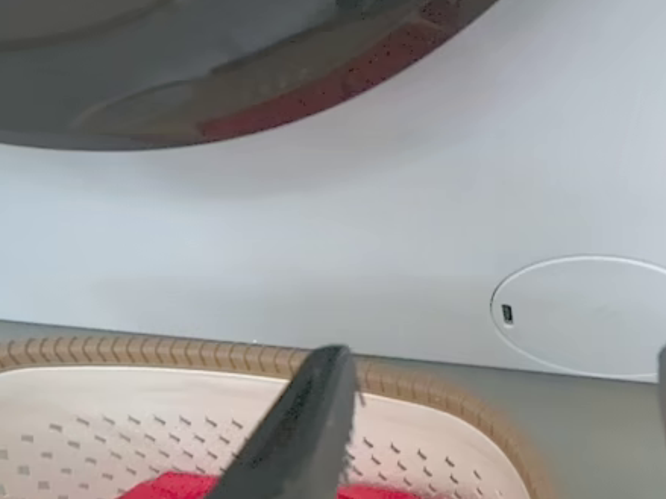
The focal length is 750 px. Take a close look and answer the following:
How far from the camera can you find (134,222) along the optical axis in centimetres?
36.5

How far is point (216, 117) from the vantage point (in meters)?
0.23

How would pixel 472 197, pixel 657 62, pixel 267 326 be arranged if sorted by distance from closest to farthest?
1. pixel 657 62
2. pixel 472 197
3. pixel 267 326

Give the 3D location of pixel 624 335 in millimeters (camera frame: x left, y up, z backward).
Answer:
(-136, -42, -336)

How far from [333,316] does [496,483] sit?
6.00 inches

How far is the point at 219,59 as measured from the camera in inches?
8.14

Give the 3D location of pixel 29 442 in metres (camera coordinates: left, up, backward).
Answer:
(0.133, -0.086, -0.368)

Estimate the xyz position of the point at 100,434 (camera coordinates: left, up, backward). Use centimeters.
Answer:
(10.4, -8.5, -37.3)

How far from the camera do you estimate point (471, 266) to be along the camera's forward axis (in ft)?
1.05

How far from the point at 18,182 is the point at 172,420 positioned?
0.12 metres

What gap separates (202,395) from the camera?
1.081ft

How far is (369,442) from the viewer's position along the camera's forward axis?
30.6 cm

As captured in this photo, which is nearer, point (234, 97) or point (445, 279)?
point (234, 97)

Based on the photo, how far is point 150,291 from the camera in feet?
1.40

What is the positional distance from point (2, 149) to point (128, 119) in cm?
12.3

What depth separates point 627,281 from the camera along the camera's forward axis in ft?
0.98

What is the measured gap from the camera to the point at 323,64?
7.72 inches

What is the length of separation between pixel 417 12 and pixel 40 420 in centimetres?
27.2

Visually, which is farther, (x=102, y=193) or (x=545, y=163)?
(x=102, y=193)

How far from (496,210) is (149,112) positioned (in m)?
0.13

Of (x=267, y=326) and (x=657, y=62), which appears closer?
(x=657, y=62)

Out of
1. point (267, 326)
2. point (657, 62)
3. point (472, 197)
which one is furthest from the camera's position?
point (267, 326)

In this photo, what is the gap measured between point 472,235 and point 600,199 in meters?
0.06
